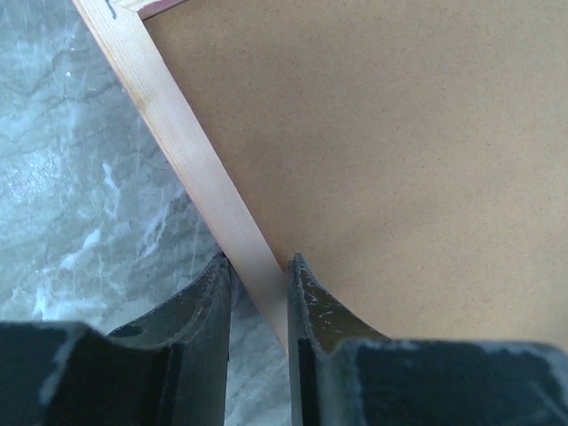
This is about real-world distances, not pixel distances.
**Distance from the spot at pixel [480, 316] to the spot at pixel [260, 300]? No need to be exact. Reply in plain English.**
A straight line from the spot at pixel [260, 300] to the spot at pixel [480, 316] would be 154 mm long.

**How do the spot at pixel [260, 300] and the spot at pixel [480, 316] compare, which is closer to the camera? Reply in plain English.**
Of the spot at pixel [260, 300] and the spot at pixel [480, 316], the camera is closer to the spot at pixel [260, 300].

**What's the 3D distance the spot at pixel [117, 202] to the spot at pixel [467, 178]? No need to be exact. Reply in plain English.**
In the real scene, the spot at pixel [117, 202] and the spot at pixel [467, 178] are separated by 156 mm, point to point.

